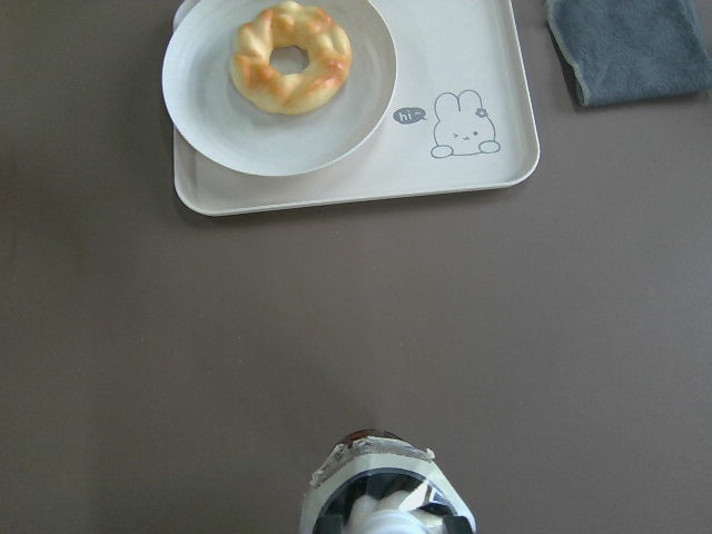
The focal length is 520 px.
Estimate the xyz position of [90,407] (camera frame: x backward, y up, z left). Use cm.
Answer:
(-40.1, -10.7, 20.6)

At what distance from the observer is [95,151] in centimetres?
45.4

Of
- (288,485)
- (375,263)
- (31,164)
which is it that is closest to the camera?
(288,485)

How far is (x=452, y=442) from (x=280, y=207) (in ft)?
0.75

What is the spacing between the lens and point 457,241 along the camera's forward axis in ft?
1.40

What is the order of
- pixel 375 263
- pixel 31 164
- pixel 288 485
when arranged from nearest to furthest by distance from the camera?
pixel 288 485 → pixel 375 263 → pixel 31 164

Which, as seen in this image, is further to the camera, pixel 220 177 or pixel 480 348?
pixel 220 177

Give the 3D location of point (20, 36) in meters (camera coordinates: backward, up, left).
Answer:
(-0.484, 0.221, 0.317)

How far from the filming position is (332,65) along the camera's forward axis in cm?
43.3

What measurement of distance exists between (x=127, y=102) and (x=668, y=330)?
49.5cm

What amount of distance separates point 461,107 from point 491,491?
1.030ft

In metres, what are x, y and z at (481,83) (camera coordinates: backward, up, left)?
(-0.458, 0.165, -0.110)

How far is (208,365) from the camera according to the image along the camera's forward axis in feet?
1.33

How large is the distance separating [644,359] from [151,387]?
1.257 ft

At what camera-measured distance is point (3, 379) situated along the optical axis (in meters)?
0.41

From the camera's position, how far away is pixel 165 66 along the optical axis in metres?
0.44

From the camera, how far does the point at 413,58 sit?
18.38 inches

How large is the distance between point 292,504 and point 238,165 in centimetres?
26.7

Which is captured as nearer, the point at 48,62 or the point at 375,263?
the point at 375,263

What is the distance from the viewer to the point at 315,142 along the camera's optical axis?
443 mm

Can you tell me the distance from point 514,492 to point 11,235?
45.6 centimetres

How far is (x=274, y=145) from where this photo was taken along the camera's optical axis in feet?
1.46

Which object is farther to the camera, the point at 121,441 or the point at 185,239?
the point at 185,239
